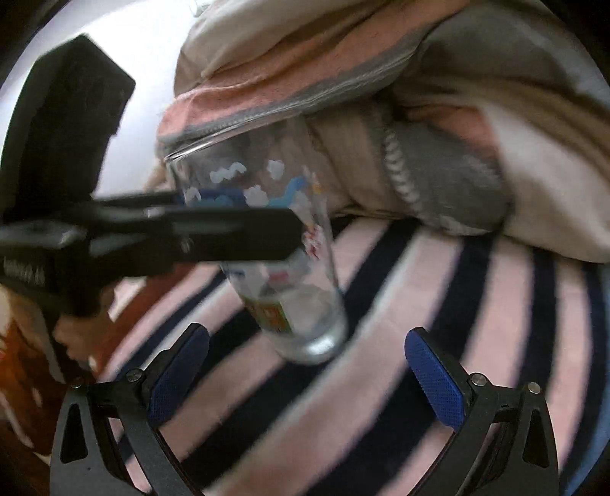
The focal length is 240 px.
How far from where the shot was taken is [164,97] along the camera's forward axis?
4.874 feet

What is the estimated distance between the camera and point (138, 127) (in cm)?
144.7

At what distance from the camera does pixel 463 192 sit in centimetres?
14.1

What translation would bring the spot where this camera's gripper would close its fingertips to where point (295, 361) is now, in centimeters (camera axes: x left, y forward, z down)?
(0.7, 1.1, 2.9)

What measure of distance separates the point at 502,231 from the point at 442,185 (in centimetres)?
7.1

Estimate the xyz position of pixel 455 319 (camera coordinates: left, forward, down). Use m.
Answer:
(-0.096, 0.123, 0.038)

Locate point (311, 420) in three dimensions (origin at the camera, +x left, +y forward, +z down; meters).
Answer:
(-0.004, 0.111, 0.091)

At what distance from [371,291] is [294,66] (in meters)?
0.220

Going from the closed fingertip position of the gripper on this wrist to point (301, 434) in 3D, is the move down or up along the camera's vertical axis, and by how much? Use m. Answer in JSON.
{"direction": "down", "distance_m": 0.062}

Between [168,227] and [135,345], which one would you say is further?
[135,345]

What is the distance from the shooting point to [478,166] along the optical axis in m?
0.122

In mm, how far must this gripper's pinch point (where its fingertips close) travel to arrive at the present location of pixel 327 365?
32

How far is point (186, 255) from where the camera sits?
0.235ft

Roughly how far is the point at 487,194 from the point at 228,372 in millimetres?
231

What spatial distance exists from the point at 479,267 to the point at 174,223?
0.621 ft

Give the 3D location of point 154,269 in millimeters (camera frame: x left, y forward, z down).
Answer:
(50, 66, 3)

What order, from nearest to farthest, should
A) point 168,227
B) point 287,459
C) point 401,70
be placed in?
point 168,227 → point 287,459 → point 401,70

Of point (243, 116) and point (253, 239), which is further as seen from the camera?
point (243, 116)

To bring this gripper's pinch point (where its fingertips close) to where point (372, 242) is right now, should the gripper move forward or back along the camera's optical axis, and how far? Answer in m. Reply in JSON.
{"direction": "forward", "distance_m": 0.072}

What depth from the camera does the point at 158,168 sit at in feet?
2.684

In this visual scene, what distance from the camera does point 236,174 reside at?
77mm

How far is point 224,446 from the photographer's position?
0.355 ft

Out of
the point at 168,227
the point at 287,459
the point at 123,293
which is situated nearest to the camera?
the point at 168,227

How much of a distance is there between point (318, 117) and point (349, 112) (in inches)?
1.20

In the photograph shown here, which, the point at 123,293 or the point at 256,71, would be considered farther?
the point at 123,293

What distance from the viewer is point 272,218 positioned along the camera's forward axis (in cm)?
8.2

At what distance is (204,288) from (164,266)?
0.580ft
